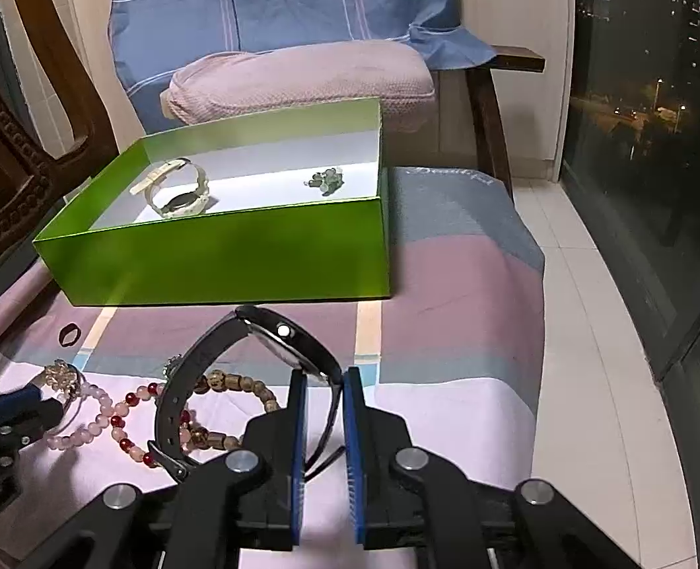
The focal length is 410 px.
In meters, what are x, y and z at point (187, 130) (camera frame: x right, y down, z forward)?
(-0.174, -0.166, 0.391)

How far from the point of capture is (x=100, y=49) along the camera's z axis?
100.0 cm

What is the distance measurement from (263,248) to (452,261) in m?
0.13

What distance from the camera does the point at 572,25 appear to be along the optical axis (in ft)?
2.75

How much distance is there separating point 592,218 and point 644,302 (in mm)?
347

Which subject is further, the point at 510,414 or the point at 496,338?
the point at 496,338

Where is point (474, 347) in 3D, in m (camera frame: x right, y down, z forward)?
(0.070, 0.035, 0.220)

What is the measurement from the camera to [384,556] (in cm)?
14.5

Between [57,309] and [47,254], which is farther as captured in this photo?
[57,309]

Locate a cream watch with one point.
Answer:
(175, 193)

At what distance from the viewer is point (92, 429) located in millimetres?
203

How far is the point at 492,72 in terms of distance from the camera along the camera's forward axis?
0.98 meters

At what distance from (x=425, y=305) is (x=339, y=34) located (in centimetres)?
92.5

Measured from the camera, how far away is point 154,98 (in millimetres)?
865

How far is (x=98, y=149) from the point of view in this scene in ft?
1.24

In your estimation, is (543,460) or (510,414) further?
(543,460)

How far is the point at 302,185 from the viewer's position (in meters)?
0.39

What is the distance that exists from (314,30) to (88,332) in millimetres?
941
